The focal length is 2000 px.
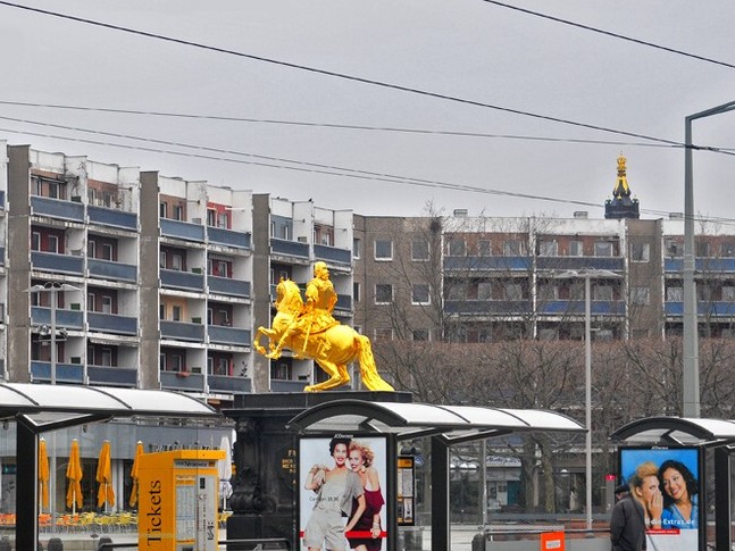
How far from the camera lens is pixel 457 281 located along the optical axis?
79092mm

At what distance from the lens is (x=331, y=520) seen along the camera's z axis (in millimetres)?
22085

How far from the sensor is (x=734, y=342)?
72724 mm

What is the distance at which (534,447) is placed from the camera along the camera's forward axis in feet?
216

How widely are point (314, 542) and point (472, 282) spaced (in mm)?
57239

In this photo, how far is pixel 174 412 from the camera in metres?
20.7

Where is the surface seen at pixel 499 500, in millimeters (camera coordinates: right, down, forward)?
(4964, 8472, 75130)

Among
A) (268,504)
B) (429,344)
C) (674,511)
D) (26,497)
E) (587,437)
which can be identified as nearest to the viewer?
(26,497)

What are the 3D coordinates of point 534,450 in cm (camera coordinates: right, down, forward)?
(552, 578, 6601)

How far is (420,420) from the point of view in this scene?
22204mm

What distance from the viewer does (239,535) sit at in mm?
34098

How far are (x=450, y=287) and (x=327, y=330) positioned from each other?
42610mm

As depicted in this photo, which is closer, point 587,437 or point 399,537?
point 399,537

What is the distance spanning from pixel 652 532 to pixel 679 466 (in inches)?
39.2

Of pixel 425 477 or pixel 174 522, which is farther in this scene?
pixel 425 477

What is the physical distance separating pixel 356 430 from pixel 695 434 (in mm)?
6766

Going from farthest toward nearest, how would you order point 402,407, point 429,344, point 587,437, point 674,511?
point 429,344 > point 587,437 > point 674,511 > point 402,407

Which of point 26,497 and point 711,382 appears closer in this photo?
point 26,497

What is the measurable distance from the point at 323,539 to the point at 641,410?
2007 inches

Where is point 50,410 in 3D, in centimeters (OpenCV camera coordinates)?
(-292, 125, 1835)

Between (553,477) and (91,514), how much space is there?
110 feet

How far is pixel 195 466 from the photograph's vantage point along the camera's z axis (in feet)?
68.4

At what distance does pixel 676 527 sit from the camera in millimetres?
26954
